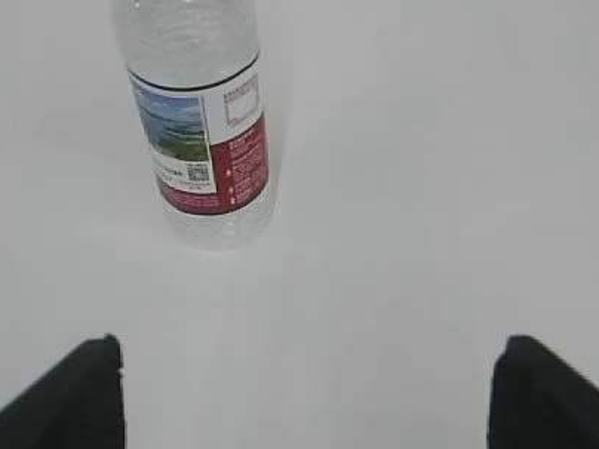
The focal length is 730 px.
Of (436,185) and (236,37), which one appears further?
(436,185)

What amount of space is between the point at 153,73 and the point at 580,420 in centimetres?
26.4

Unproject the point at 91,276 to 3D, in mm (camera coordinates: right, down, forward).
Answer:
(-115, 29, 405)

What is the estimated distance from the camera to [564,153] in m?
0.456

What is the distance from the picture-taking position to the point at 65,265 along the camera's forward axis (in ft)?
1.344

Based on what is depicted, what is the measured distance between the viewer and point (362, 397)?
0.358m

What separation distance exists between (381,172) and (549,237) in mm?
106

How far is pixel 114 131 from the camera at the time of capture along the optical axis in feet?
1.554

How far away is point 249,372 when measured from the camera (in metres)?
0.368

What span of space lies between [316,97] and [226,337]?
0.620 ft

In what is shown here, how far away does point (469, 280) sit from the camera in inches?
15.71

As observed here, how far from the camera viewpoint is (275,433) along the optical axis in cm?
34.8

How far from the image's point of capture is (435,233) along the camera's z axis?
0.419 meters

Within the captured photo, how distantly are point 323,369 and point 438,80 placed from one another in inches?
9.14

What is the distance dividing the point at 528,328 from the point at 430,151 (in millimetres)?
132

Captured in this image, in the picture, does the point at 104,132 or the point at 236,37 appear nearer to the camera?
the point at 236,37

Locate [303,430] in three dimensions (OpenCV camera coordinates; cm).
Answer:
(0.2, 9.8, 34.9)

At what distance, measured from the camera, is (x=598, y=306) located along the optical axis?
0.387 meters

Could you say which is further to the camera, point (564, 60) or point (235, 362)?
point (564, 60)

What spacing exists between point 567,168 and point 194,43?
0.840 feet

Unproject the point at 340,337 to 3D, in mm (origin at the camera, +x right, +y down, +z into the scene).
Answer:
(21, 59, 379)
